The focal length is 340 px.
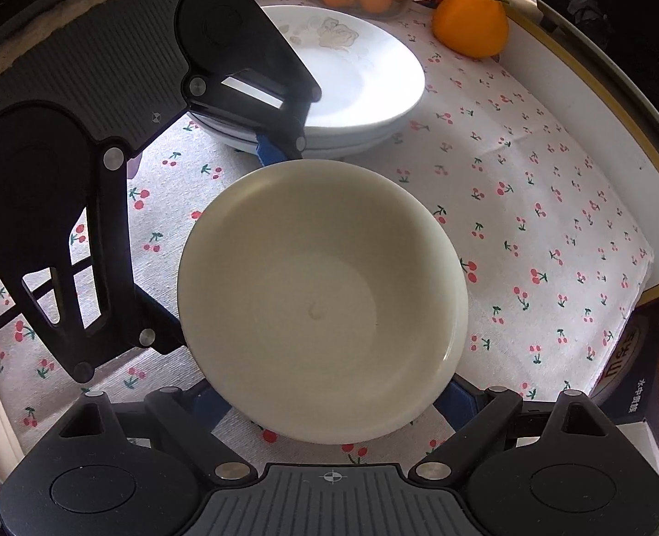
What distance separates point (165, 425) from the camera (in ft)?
0.223

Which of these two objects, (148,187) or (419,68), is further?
(419,68)

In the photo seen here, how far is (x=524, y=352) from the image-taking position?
0.629 ft

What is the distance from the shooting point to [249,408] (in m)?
0.095

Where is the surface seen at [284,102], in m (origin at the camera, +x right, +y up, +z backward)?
(-0.020, 0.074, -0.140)

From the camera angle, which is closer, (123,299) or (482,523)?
(482,523)

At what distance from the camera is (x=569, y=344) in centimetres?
20.1

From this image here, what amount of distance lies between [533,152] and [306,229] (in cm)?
27.5

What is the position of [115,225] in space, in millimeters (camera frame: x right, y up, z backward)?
(-66, 14, -90)

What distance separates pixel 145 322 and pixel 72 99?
78mm

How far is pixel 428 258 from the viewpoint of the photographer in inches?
5.25

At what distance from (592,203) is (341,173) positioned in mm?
314

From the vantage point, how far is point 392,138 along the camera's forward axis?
0.245 metres

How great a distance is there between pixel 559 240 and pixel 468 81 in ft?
0.651

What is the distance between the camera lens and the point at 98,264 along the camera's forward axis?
0.090 m

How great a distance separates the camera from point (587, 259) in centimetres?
24.5

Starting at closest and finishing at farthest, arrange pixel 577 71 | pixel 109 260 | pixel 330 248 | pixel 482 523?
1. pixel 482 523
2. pixel 109 260
3. pixel 330 248
4. pixel 577 71

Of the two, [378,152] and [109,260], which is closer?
[109,260]

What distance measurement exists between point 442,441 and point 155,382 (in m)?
0.153

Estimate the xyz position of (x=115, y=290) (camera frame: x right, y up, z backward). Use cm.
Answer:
(-6.8, -0.6, -9.4)

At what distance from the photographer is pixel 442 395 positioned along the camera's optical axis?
11.4 cm

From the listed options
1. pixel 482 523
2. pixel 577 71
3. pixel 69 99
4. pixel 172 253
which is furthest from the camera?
pixel 577 71

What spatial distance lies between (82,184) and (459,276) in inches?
5.29
